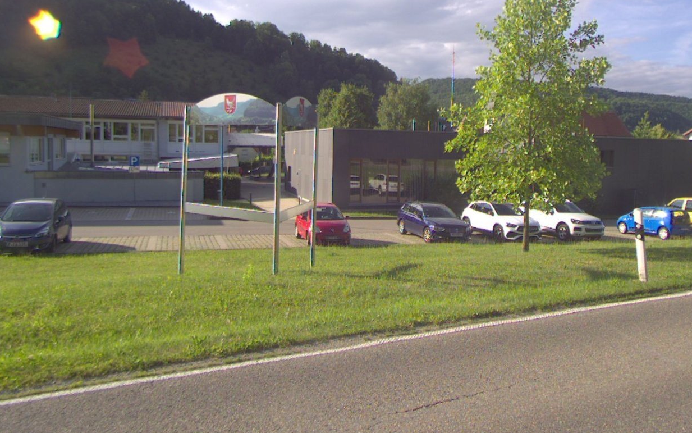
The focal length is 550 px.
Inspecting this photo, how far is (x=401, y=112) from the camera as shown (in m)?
78.1

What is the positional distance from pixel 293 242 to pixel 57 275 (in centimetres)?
899

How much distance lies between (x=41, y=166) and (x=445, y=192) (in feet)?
77.4

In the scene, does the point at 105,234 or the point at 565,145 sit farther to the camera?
the point at 105,234

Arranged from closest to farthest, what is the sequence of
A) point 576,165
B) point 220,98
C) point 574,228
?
point 220,98 → point 576,165 → point 574,228

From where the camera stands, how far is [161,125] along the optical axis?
49.6 metres

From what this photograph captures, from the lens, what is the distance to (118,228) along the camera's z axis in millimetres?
22968

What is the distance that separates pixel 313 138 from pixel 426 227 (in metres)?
11.0

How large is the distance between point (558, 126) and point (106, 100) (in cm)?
4818

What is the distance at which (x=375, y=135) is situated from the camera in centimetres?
3446

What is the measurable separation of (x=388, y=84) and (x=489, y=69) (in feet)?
211

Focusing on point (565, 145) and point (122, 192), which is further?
point (122, 192)

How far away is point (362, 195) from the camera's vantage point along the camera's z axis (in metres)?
37.4

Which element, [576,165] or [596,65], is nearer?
[596,65]

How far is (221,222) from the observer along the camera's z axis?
26.1 metres

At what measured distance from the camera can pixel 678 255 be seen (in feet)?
42.1

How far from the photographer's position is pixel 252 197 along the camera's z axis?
131 ft

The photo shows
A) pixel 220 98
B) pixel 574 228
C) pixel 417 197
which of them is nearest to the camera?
pixel 220 98

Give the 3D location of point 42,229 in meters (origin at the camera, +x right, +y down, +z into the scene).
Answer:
(-9.45, 0.39, 17.56)

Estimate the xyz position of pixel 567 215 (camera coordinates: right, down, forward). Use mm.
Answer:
(9750, -59, 24158)

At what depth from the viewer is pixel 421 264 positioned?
11043 millimetres

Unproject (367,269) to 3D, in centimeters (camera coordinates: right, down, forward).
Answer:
(39, 93, 1021)

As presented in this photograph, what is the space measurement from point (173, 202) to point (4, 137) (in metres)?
9.51
